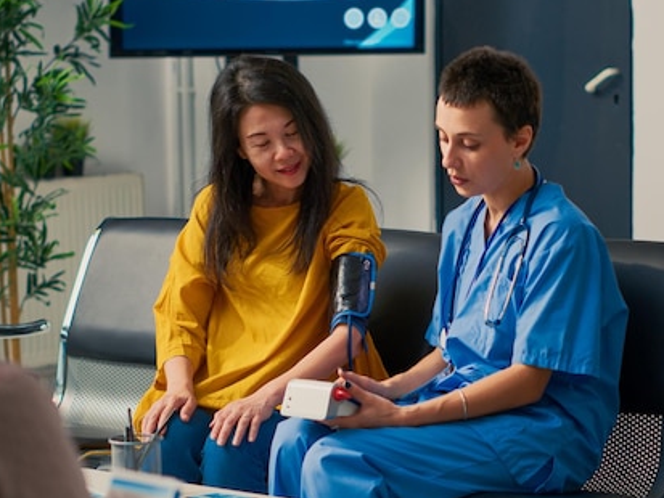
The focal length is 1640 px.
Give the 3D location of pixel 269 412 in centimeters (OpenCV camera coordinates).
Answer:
(-12, 31, 316)

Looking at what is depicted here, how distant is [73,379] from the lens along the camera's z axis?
3.78 m

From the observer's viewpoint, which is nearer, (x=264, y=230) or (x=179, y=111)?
(x=264, y=230)

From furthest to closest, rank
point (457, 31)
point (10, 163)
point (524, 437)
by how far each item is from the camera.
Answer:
point (457, 31)
point (10, 163)
point (524, 437)

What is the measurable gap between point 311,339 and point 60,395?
75 cm

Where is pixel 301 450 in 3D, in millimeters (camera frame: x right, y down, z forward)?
(-56, 368, 2985)

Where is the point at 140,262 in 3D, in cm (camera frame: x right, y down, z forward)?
(-44, 3, 375)

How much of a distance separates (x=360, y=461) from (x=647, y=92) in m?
3.31

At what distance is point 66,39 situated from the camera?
6.48 m

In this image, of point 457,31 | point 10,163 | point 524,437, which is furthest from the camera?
point 457,31

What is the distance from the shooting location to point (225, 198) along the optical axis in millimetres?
3403

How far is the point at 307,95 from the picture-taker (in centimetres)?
332

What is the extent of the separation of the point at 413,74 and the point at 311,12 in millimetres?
925

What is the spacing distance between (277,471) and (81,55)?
2.72m

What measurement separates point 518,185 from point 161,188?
395 cm

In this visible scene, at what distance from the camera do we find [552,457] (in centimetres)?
289

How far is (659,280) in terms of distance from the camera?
9.90ft

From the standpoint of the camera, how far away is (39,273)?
6.25m

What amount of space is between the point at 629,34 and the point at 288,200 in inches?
116

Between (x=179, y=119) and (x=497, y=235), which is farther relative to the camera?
(x=179, y=119)

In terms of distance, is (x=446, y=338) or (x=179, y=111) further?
(x=179, y=111)

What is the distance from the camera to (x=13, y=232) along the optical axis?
542 centimetres

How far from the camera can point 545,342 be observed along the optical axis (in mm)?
2874
